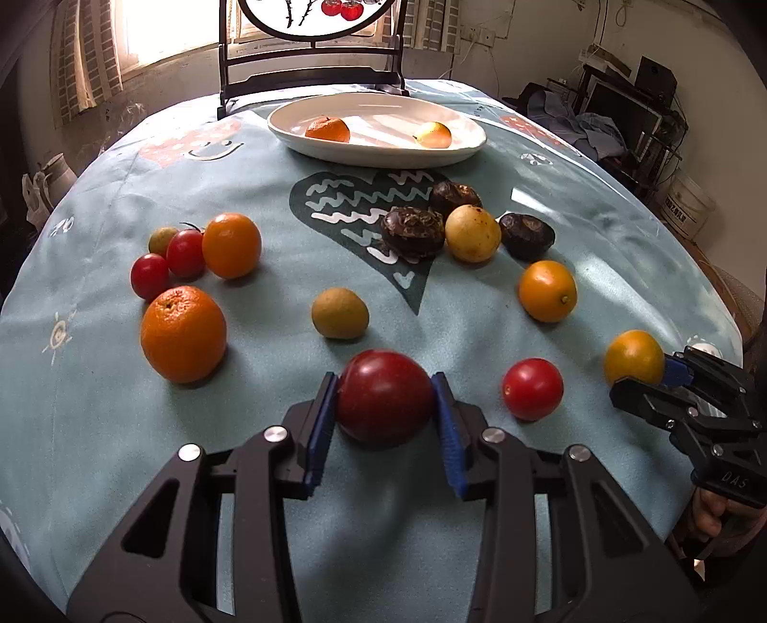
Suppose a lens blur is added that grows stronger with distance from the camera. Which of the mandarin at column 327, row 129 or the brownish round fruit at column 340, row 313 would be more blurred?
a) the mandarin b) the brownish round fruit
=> a
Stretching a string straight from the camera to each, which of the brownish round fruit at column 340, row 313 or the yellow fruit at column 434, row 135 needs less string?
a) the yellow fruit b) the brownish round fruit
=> b
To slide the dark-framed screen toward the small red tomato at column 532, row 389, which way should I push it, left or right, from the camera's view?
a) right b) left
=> a
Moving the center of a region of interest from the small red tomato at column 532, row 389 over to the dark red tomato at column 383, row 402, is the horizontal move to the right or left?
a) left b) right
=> a
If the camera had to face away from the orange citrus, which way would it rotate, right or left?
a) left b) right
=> a
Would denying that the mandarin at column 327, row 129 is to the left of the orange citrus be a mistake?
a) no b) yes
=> b
